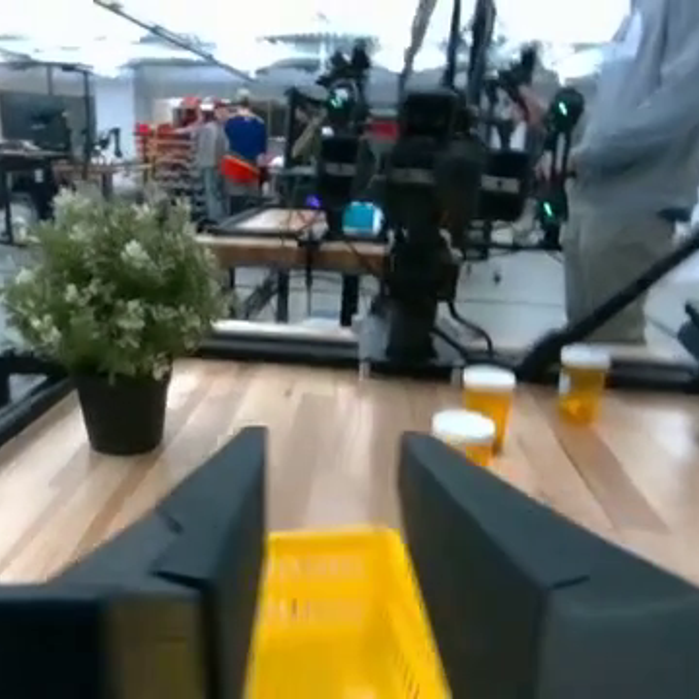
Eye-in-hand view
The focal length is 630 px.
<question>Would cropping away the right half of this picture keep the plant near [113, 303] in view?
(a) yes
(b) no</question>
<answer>(a)</answer>
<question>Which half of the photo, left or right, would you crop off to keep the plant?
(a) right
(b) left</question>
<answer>(a)</answer>
